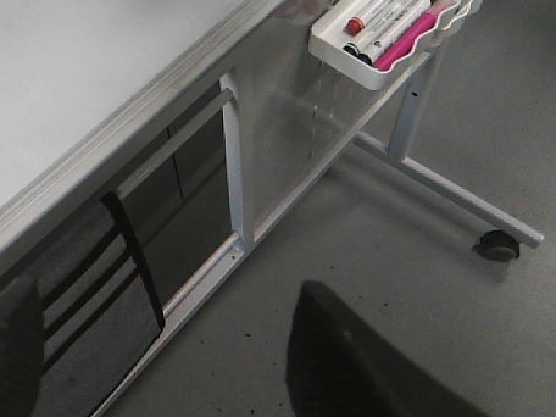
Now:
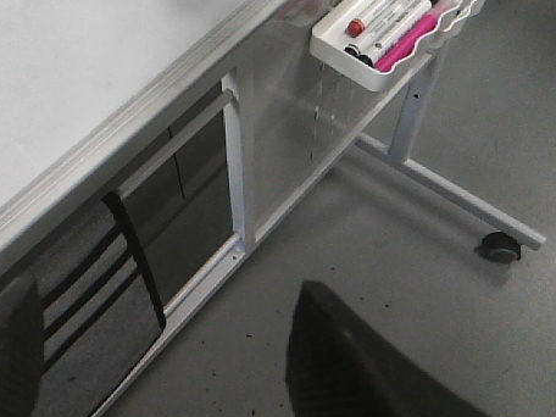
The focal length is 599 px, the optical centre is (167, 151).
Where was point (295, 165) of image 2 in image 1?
[294, 164]
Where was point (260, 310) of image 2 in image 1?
[259, 309]
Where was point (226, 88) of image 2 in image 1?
[225, 87]
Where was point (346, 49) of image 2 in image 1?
[345, 48]
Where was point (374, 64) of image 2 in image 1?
[374, 62]
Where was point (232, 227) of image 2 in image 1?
[231, 226]
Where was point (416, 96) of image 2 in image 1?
[414, 94]
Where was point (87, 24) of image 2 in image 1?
[85, 24]
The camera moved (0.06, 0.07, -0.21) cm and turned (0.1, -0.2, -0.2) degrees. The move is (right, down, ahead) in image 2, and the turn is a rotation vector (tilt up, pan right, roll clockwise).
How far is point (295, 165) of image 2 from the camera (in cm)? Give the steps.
In image 1: (294, 164)
Lens distortion: small
With the camera's turn undone = (294, 164) rotated by (-0.1, 0.2, 0.2) degrees = (296, 166)
Disparity in x = 296 − 295 = 1 px, too small to triangulate
Depth ≈ 74.4 cm
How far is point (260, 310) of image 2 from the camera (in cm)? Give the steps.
In image 1: (259, 309)
Lens distortion: small
With the camera's turn undone = (259, 309) rotated by (-0.1, 0.2, 0.2) degrees = (261, 311)
Disparity in x = 261 − 260 = 1 px, too small to triangulate
Depth ≈ 113.3 cm
